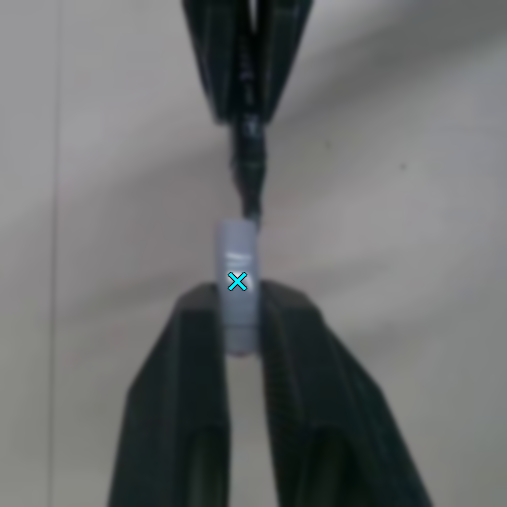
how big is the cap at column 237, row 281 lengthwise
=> 31 mm.
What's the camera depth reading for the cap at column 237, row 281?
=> 95 mm.
